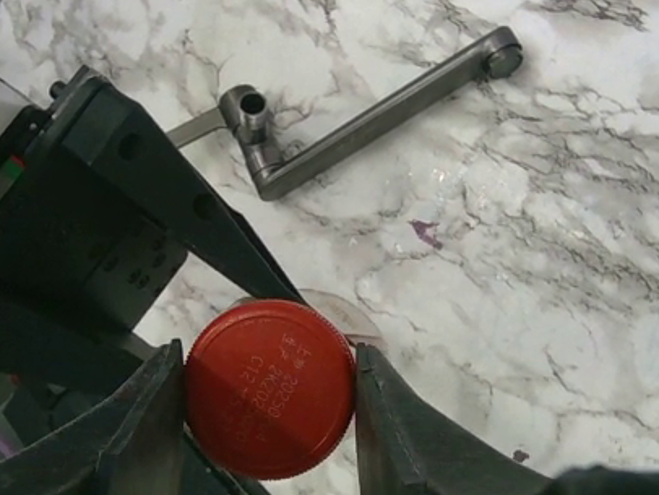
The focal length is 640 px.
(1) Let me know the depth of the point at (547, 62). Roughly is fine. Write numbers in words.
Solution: sixteen inches
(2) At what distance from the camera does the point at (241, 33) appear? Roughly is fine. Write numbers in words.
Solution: twenty inches
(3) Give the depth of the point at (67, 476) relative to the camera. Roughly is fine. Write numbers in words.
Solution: three inches
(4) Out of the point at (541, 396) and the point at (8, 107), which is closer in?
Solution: the point at (8, 107)
